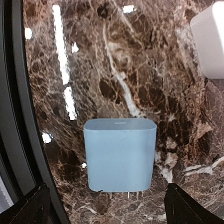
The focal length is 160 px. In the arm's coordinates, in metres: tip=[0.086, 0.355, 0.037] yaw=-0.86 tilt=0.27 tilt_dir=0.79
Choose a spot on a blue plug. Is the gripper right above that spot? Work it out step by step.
Blue plug: pixel (119, 154)
Where the gripper would land: (108, 193)
Gap right in the image ≈ 0.007 m
Gap up in the image ≈ 0.030 m
Image right, in the arm's axes = (cos(yaw), sin(yaw)) = (cos(-0.86), sin(-0.86)) = (0.652, -0.758)
Image up, in the arm's axes = (-sin(yaw), cos(yaw)) = (0.758, 0.652)
Move = gap right × image right + gap up × image up = 0.007 × (0.652, -0.758) + 0.030 × (0.758, 0.652) = (0.027, 0.014) m
Target = tip + move = (0.086, 0.355) + (0.027, 0.014) = (0.113, 0.369) m
Distance to move = √(0.027² + 0.014²) = 0.030 m
Lined up (within 0.02 m)? 0.030 ≥ 0.02, so no
